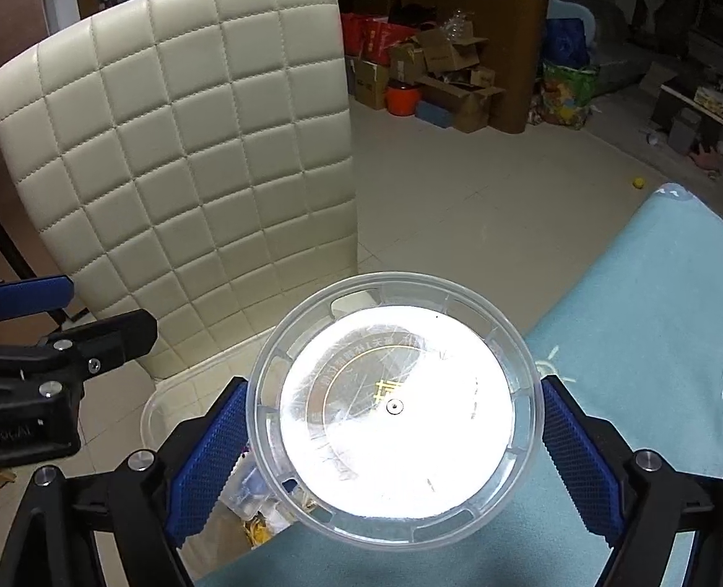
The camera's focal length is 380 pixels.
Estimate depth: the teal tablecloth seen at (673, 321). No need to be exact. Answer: 21 cm.
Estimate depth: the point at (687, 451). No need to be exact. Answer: 15 cm.
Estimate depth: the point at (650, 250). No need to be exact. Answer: 26 cm.
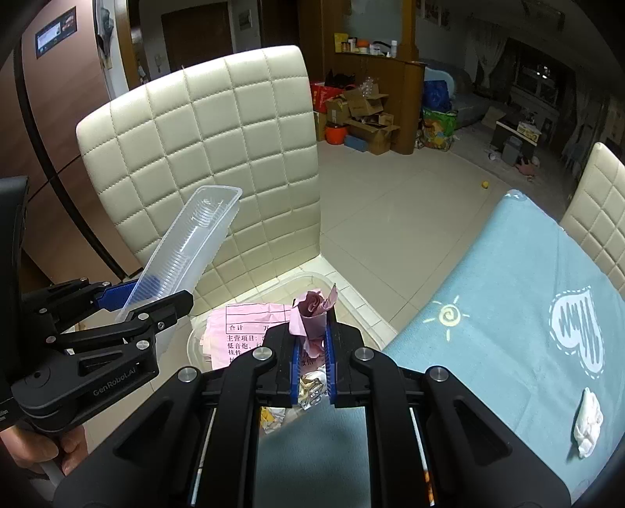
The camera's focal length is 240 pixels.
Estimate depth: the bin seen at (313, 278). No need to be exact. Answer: 42 cm.
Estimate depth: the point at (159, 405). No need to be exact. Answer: 5 cm.
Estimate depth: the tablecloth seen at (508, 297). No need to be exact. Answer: 20 cm.
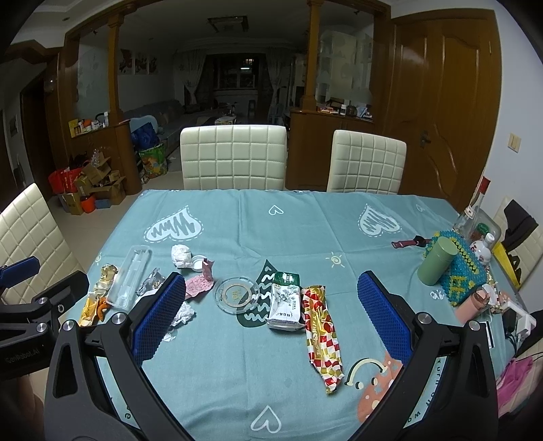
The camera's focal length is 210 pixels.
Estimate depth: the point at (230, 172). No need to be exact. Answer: 77 cm.
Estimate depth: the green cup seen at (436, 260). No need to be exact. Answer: 36 cm.
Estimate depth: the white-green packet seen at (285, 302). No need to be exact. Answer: 34 cm.
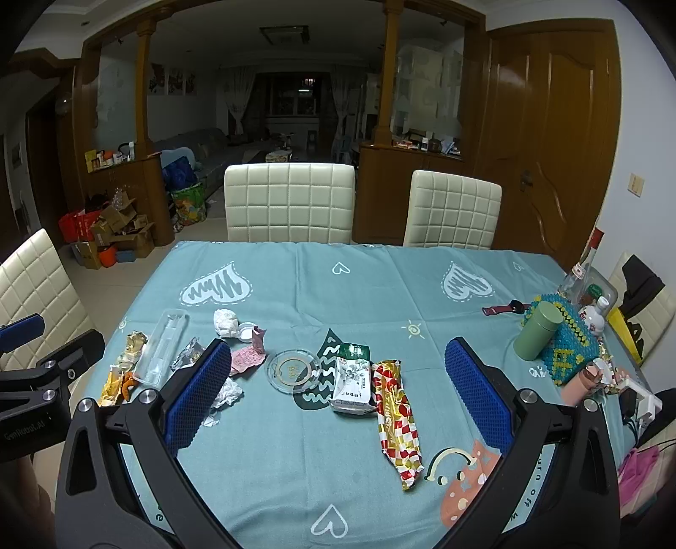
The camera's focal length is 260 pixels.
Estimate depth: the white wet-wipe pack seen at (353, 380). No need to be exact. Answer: 34 cm.
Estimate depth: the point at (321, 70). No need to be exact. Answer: 447 cm.
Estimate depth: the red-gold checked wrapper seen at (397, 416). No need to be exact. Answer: 32 cm.
